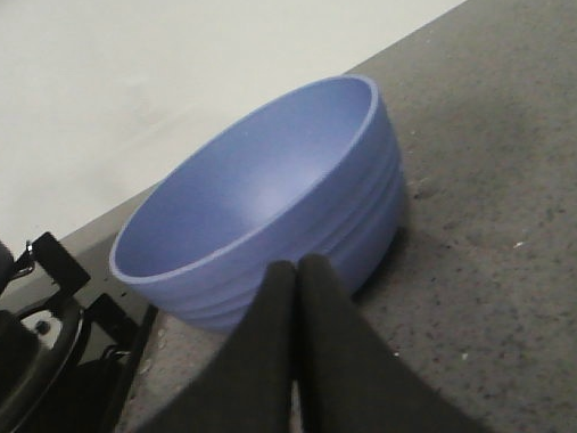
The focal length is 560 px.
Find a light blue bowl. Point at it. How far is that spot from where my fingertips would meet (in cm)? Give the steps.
Where the fingertips would meet: pixel (302, 299), depth ≈ 11.7 cm
Light blue bowl: pixel (283, 187), depth ≈ 33.4 cm
Ahead = object depth - fingertip depth = 33.4 - 11.7 = 21.7 cm
Right of the fingertips ≈ -1.0 cm
Down from the fingertips ≈ -0.8 cm
Distance = sqrt(ahead^2 + right^2 + down^2) = sqrt(21.7^2 + (-1.0)^2 + (-0.8)^2) = 21.7 cm
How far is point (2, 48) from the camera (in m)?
0.572
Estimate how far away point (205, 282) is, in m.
0.202
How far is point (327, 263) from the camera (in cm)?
10.9
